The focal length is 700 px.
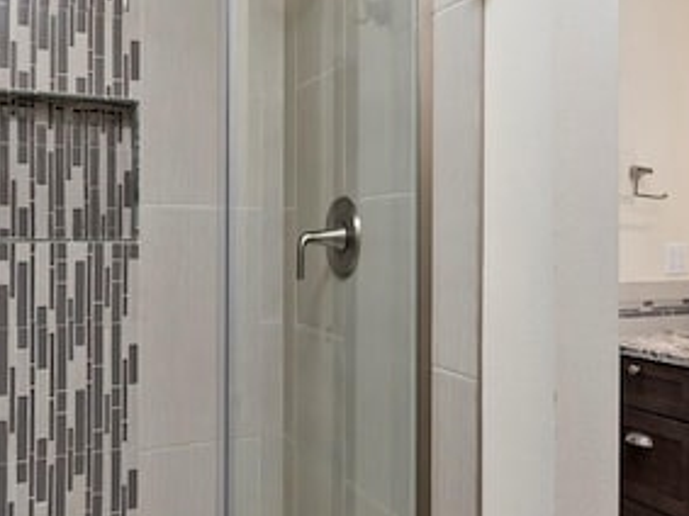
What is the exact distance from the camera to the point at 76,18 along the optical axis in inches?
62.7

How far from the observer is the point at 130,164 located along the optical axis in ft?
5.47

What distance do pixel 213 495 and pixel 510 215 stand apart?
1.15 meters

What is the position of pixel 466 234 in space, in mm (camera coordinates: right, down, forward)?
(186, -36, 1042)

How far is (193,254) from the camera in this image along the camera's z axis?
67.6 inches

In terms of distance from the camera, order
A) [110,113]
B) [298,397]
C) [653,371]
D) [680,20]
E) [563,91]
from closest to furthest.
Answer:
[563,91]
[298,397]
[110,113]
[653,371]
[680,20]

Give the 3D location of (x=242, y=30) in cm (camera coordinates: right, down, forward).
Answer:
(-15, -34, 105)

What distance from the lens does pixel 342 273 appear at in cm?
114

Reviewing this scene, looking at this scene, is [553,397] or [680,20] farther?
[680,20]

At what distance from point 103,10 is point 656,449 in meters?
1.97

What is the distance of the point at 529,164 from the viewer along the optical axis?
92 centimetres

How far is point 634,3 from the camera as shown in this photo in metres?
2.54

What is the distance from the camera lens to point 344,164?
3.71 feet

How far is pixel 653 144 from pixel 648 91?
21 cm

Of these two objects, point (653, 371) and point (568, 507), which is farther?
point (653, 371)

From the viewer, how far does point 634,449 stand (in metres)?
2.20

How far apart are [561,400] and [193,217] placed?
1074mm

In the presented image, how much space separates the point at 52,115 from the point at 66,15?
22cm

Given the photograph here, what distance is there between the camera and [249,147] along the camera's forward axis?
42.0 inches

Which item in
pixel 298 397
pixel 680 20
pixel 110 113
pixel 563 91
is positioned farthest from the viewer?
pixel 680 20

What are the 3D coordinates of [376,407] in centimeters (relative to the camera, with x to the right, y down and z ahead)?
(5, 24, 115)

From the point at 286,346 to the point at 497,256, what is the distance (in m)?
0.37
